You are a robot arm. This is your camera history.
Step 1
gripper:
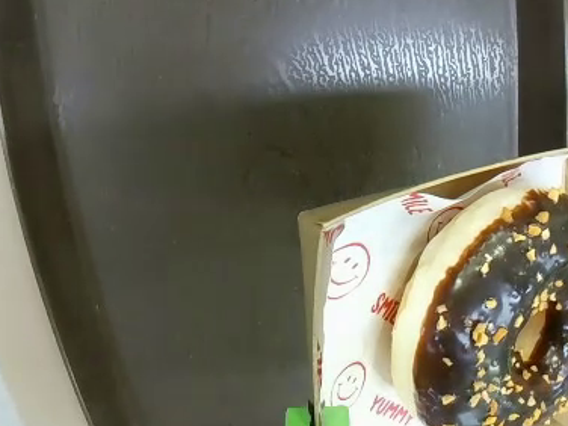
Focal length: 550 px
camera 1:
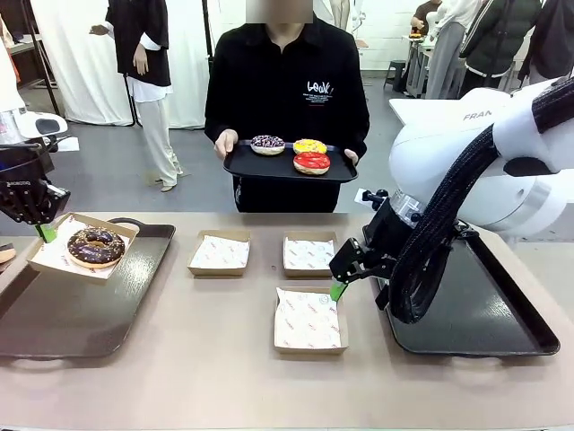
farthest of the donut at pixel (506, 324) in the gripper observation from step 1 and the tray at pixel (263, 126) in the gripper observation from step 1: The tray.
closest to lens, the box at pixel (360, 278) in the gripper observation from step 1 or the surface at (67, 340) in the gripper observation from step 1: The box at pixel (360, 278) in the gripper observation from step 1.
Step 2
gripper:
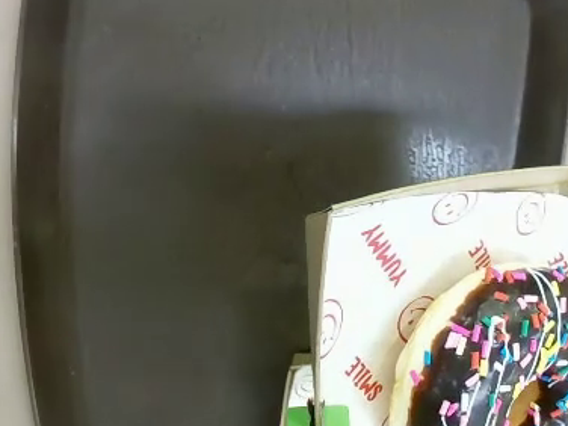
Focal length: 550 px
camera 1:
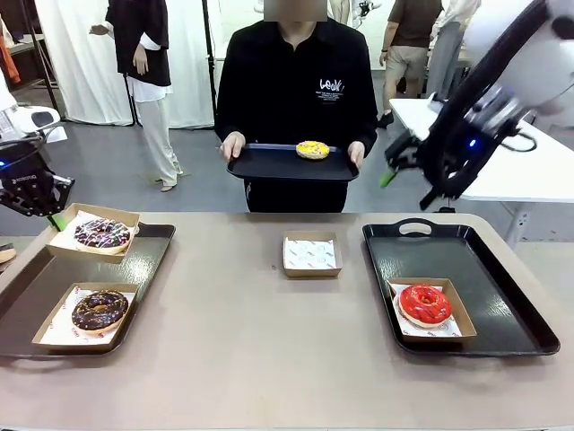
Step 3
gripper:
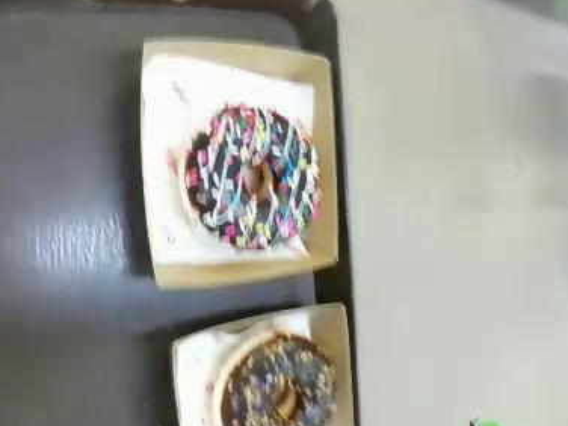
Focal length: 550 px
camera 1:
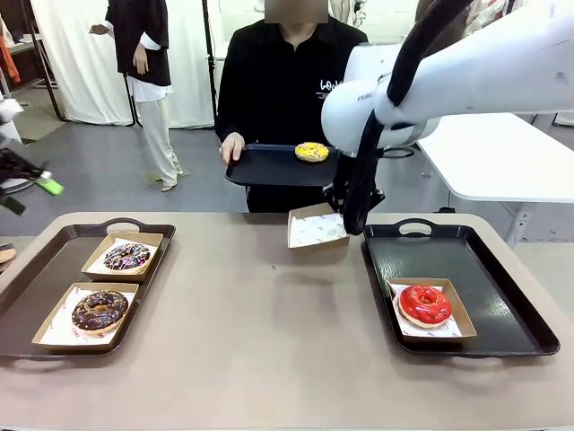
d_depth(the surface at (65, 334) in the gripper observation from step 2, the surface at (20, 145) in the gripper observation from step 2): 45 mm.
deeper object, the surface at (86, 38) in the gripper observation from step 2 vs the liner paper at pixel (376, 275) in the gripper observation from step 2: The surface at (86, 38) in the gripper observation from step 2.
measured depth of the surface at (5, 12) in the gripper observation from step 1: 239 mm.
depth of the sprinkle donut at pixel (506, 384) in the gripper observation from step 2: 153 mm.
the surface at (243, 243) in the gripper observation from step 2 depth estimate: 291 mm.
